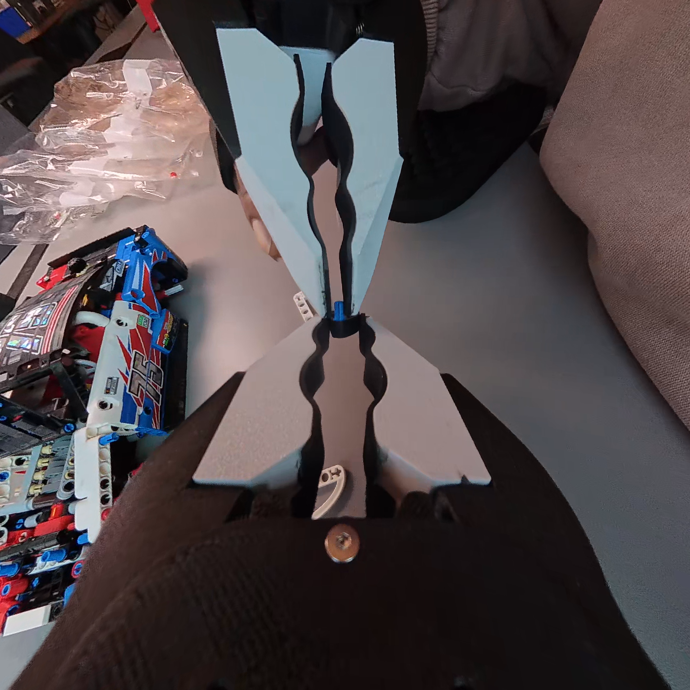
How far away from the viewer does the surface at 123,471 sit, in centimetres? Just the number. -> 18.6
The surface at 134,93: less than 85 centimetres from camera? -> Yes.
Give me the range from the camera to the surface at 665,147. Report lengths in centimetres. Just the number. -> 11.8
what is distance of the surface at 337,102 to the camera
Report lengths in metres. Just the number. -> 0.106
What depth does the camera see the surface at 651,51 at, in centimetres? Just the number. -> 12.2
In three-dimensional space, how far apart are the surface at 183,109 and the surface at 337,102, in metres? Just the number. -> 0.404
